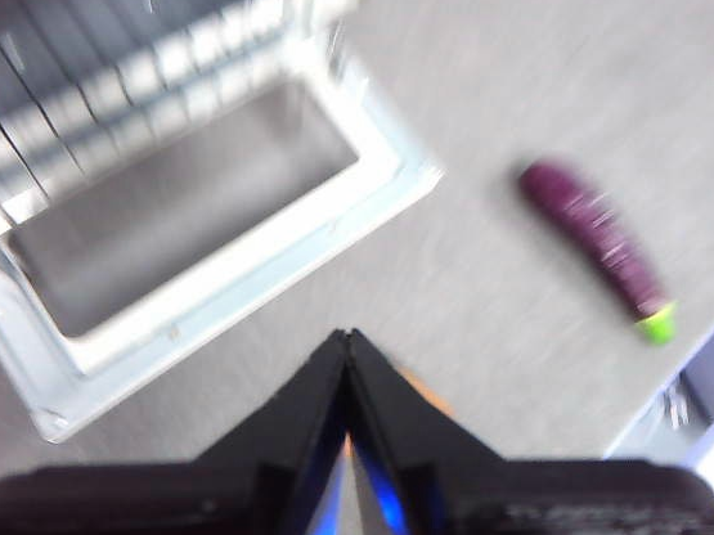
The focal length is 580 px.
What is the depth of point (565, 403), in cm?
44.2
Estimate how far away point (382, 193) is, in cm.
40.7
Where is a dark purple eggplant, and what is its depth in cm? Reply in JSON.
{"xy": [593, 244], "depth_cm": 45.5}
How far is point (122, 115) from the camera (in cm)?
39.8
